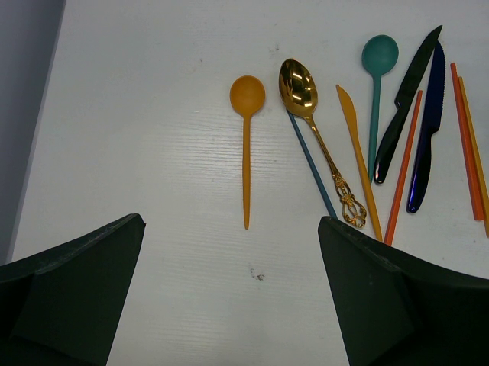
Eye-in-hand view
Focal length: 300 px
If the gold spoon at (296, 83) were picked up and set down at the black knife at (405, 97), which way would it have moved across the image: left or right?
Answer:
Right
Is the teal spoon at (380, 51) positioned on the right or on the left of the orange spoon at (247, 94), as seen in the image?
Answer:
Right
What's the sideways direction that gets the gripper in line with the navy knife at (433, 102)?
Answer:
Right
